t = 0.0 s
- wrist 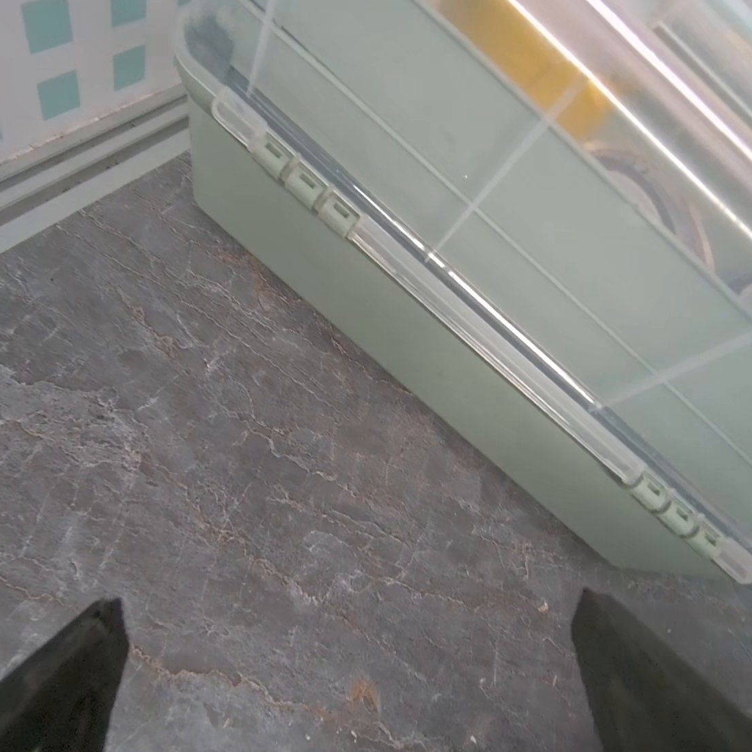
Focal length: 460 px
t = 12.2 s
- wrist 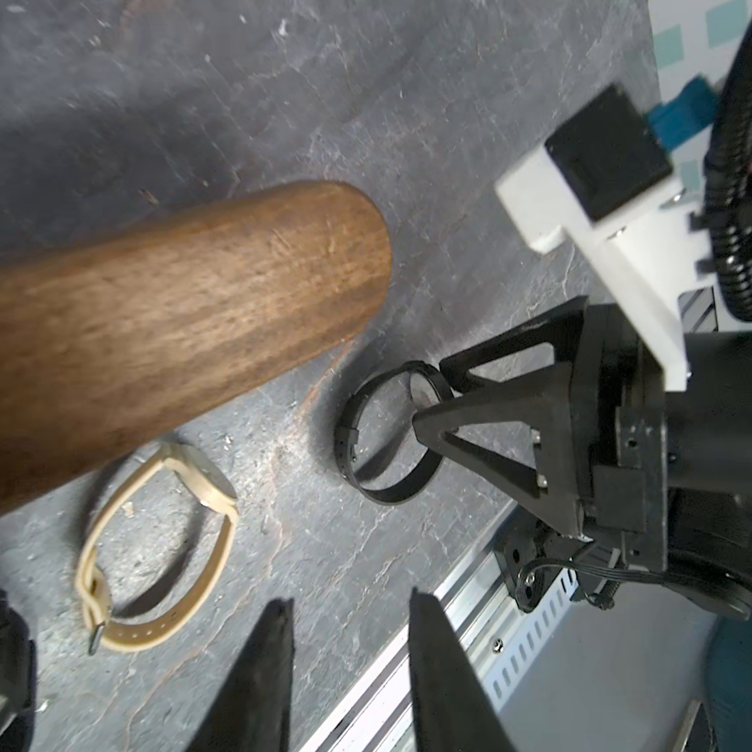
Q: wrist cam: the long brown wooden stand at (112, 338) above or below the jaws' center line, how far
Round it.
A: Up: 5 centimetres
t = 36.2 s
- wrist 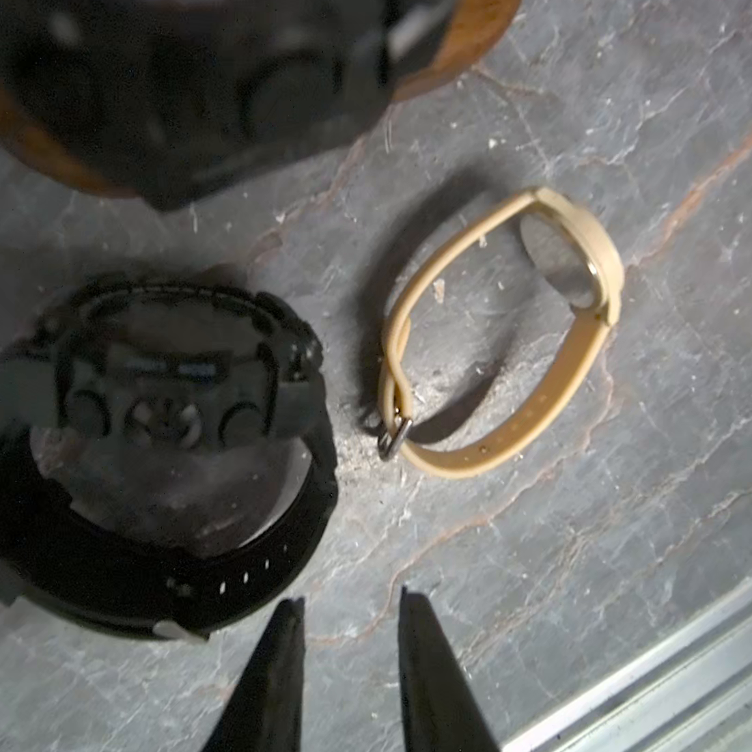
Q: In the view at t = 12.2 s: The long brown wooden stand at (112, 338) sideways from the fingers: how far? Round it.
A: Left: 5 centimetres
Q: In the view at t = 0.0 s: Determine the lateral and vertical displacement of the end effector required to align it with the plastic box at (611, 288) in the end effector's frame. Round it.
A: Right: 10 centimetres and up: 3 centimetres
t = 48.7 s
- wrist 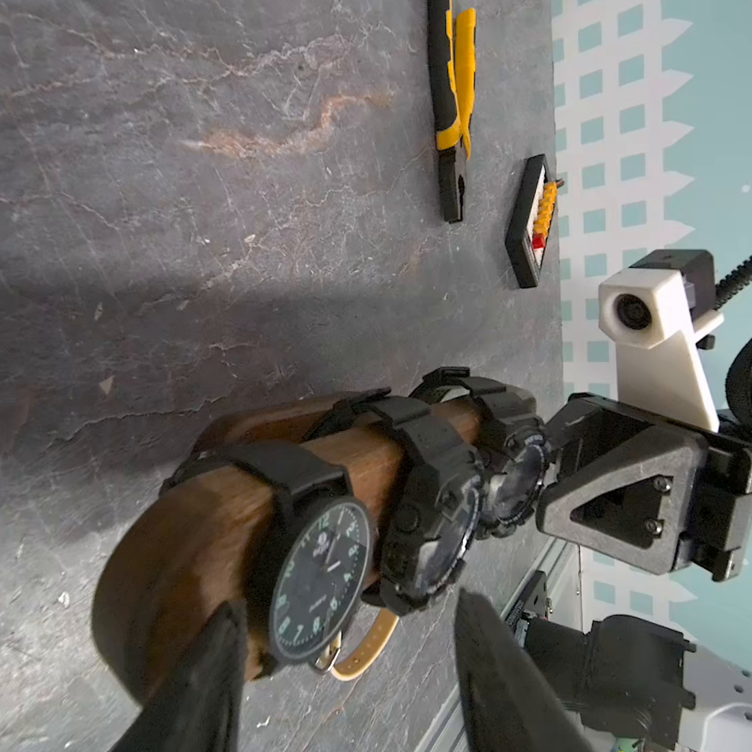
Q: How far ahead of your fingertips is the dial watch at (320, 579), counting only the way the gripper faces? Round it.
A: 2 centimetres
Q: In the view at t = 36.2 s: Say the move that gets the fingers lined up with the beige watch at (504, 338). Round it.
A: Right: 5 centimetres and up: 3 centimetres
